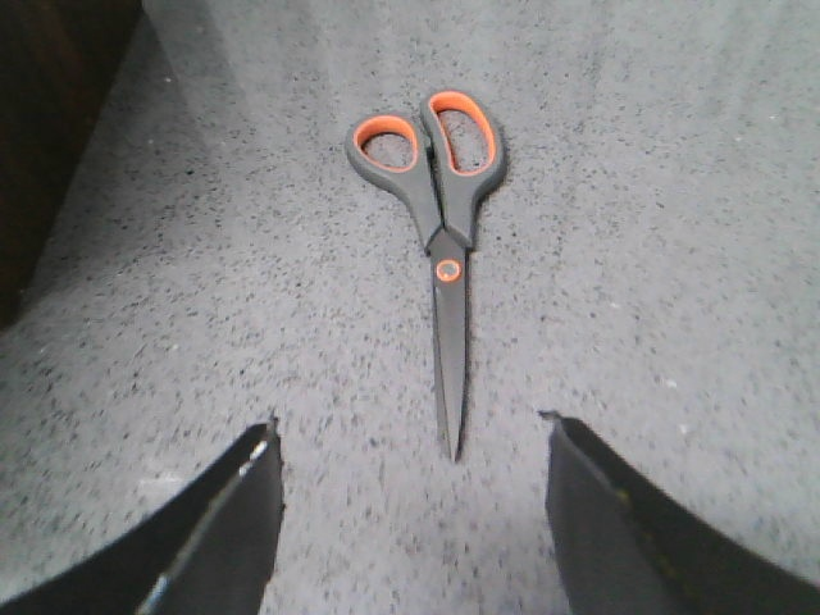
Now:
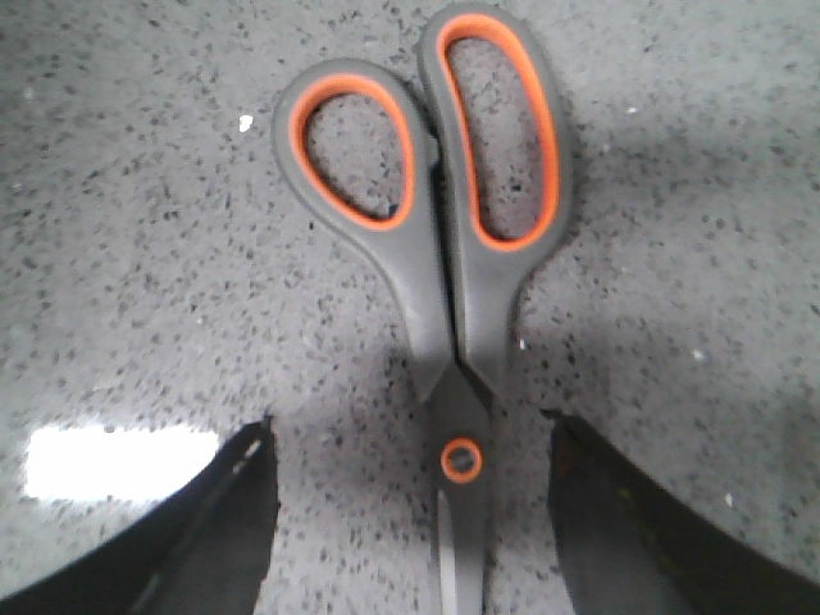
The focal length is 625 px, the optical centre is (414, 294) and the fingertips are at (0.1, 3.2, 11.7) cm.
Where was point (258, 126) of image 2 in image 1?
[338, 148]
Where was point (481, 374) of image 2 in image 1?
[457, 228]
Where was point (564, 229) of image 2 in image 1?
[501, 166]
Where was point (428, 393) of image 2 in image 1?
[427, 243]
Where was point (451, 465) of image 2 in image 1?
[442, 272]
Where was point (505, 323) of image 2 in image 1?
[469, 206]
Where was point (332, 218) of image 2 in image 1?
[375, 170]
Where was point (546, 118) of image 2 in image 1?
[488, 128]
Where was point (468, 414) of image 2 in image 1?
[451, 251]
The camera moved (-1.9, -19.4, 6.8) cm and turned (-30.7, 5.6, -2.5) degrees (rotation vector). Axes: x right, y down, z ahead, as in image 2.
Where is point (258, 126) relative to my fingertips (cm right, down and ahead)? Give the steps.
In image 1: (338, 148)
Lens distortion: small
With the camera's turn undone = (338, 148) rotated by (30.7, -5.6, 2.5) degrees = (253, -322)
Parallax in y = -322 − 126 = -448 px
Pixels from centre = -322 − 294 = -616 px
Depth = (focal length × move down − pixels from centre × move ahead) ÷ parallax = (625 × (-19.4) − (-616) × 6.8) ÷ (-448) = (-12125 − (-4188.8)) ÷ (-448) = -7936.2 ÷ (-448) = 17.7 cm
Right of the camera = (x − centre x) × depth ÷ focal length = (258 − 414) × 17.7 ÷ 625 = -4.4 cm
Down from the camera = (y − centre y) × depth ÷ focal length = (126 − 294) × 17.7 ÷ 625 = -4.8 cm
Offset = (right, down, depth) − fingertips = (-4.4, -4.8, 17.7) − (0.1, 3.2, 11.7) = (-4.5, -8.0, 6.0) cm
Between the fingers? no
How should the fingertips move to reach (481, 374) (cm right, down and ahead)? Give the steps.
In image 1: (457, 228)
Lens distortion: small
With the camera's turn undone = (457, 228) rotated by (30.7, -5.6, 2.5) degrees = (409, -171)
Parallax in y = -171 − 374 = -545 px
Pixels from centre = -171 − 294 = -465 px
Depth = (focal length × move down − pixels from centre × move ahead) ÷ parallax = (625 × (-19.4) − (-465) × 6.8) ÷ (-545) = (-12125 − (-3162)) ÷ (-545) = -8963 ÷ (-545) = 16.4 cm
Right of the camera = (x − centre x) × depth ÷ focal length = (481 − 414) × 16.4 ÷ 625 = 1.8 cm
Down from the camera = (y − centre y) × depth ÷ focal length = (374 − 294) × 16.4 ÷ 625 = 2.1 cm
Offset = (right, down, depth) − fingertips = (1.8, 2.1, 16.4) − (0.1, 3.2, 11.7) = (1.7, -1.1, 4.7) cm
Between the fingers? no
